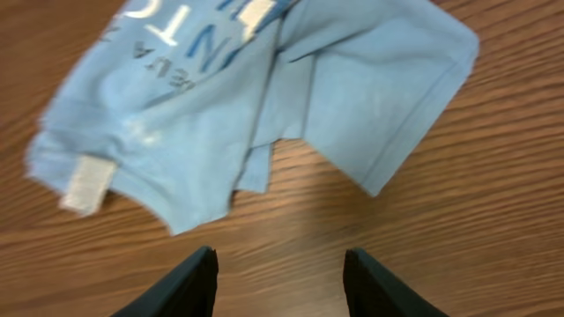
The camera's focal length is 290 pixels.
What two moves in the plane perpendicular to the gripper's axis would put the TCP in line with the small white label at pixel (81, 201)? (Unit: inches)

6.9 to the left and 2.6 down

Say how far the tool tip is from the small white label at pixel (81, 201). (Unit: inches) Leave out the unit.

9.1

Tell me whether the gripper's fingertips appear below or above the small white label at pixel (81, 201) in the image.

below

